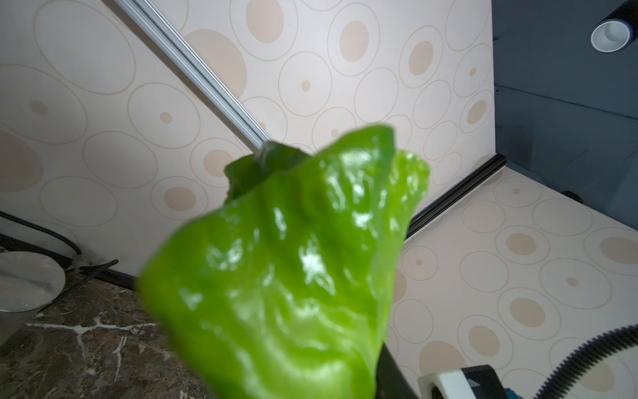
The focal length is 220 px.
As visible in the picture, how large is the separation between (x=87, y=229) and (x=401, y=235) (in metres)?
0.60

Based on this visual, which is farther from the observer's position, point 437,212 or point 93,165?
point 437,212

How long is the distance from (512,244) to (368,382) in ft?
2.38

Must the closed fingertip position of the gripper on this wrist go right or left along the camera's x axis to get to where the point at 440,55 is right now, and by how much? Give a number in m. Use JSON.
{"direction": "right", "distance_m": 0.264}

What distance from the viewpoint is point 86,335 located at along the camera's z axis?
1.245ft

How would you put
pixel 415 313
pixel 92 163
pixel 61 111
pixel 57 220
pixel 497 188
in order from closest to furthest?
pixel 61 111 < pixel 92 163 < pixel 57 220 < pixel 415 313 < pixel 497 188

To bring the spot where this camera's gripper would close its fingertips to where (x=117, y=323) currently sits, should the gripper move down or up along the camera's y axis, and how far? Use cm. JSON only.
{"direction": "down", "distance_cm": 17.2}

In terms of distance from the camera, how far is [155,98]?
1.190ft

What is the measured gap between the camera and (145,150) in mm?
398

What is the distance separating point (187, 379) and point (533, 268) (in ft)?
2.70

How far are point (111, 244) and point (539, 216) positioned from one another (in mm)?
1024

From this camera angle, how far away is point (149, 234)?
48.8cm

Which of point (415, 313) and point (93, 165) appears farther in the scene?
point (415, 313)

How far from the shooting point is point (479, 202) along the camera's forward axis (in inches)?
26.96

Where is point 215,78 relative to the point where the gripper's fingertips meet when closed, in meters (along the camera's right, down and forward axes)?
(-0.157, -0.225, 0.251)

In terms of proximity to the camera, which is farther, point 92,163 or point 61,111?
point 92,163

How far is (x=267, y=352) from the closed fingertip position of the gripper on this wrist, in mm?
43

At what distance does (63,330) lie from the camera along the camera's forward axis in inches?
14.22

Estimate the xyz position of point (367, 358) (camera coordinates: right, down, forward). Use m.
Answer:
(0.015, 0.042, 0.063)

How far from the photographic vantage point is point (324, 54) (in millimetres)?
402

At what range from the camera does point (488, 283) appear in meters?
0.57

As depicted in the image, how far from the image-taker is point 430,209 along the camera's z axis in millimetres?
734

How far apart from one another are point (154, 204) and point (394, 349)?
2.228 feet

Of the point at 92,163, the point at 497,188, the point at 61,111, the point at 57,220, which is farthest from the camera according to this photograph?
the point at 497,188

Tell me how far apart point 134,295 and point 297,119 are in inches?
19.59

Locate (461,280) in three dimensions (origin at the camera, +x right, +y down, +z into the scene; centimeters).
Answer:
(39.7, 20.7, 60.8)

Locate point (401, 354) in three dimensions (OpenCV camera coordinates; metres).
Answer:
(0.229, 0.389, 0.594)
